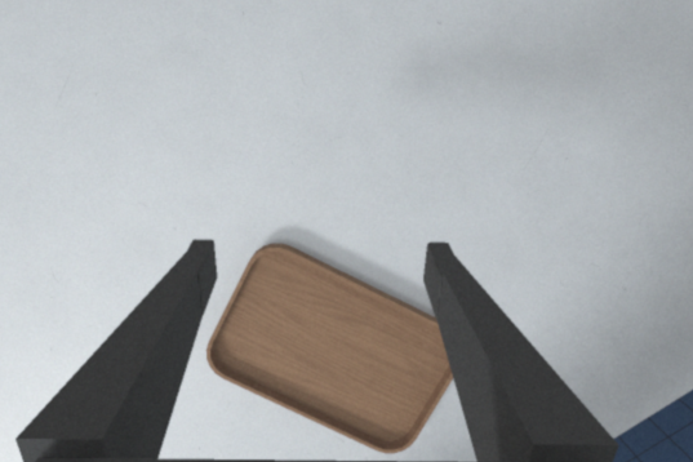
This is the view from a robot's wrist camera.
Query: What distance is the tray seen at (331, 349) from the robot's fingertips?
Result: Looks like 28.6 cm.
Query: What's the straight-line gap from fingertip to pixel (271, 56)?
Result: Something like 26.3 cm.
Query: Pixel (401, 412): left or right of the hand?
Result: Right.
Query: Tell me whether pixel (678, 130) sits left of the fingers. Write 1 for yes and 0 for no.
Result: 0
